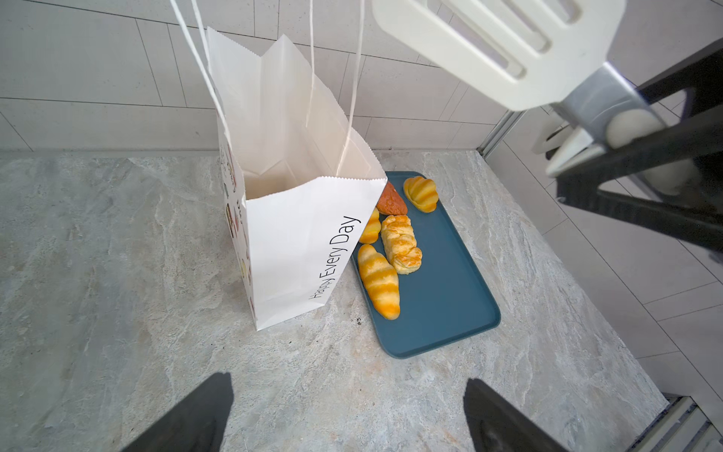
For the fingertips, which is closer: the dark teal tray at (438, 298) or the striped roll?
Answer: striped roll
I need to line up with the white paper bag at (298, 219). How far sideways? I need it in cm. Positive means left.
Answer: +3.8
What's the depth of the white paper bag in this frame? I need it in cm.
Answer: 19.5
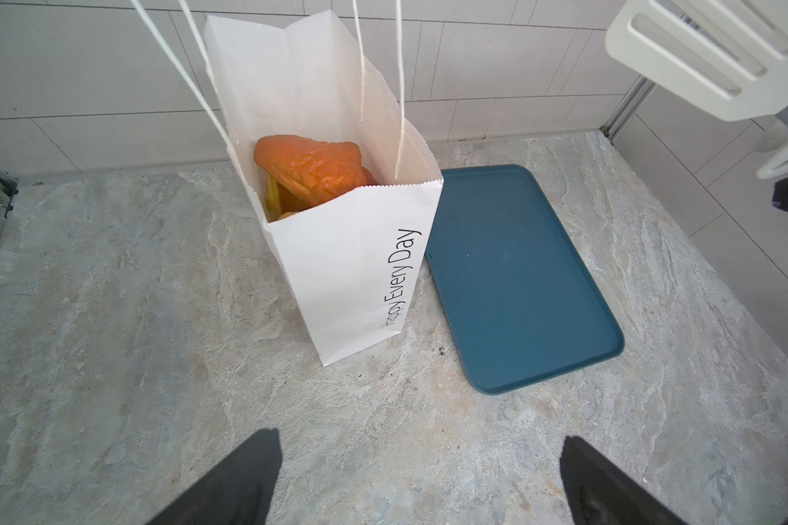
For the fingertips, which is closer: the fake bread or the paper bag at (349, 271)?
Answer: paper bag
